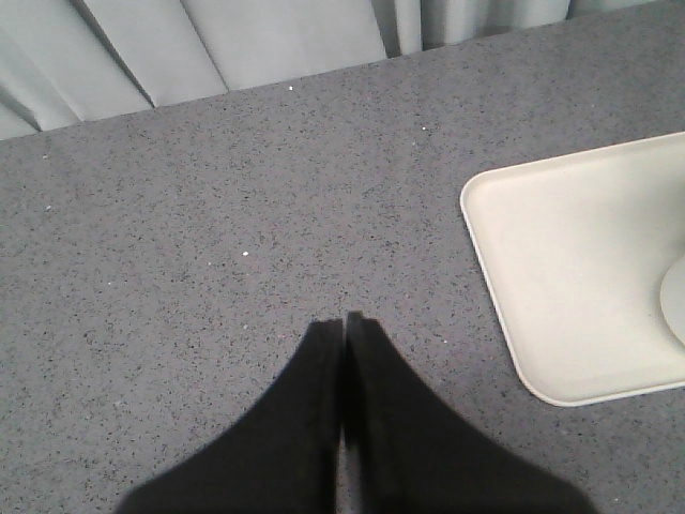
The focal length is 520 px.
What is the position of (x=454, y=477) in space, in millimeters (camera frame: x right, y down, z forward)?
(13, 29, 62)

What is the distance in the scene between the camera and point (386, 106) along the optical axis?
581 mm

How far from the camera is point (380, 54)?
62.3cm

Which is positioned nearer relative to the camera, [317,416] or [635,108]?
[317,416]

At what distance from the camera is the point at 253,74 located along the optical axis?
0.619 metres

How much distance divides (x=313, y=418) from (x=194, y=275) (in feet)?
1.451

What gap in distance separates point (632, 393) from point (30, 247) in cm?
56.0

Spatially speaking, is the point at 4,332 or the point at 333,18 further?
the point at 333,18

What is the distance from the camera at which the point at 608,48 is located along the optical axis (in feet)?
1.904

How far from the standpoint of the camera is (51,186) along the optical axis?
58.1 cm

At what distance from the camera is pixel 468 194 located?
49.5 centimetres

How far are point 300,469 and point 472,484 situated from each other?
2.0 centimetres

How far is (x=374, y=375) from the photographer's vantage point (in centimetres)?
9.1

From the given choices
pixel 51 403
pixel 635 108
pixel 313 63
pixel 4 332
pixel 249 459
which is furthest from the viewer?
pixel 313 63

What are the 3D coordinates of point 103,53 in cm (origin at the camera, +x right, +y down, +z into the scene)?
(-25.0, -18.8, 55.2)

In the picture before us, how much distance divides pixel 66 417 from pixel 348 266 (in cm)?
26.8

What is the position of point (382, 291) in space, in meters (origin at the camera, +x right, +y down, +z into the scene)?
(0.035, 0.052, 0.463)

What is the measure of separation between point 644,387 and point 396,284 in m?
0.202

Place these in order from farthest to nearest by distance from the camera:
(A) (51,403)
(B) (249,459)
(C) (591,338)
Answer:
1. (A) (51,403)
2. (C) (591,338)
3. (B) (249,459)

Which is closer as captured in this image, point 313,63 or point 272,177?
point 272,177

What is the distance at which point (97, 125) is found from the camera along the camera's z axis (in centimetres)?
62.3

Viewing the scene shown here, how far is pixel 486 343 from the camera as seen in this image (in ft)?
1.397

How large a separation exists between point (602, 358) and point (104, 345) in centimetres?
41.6
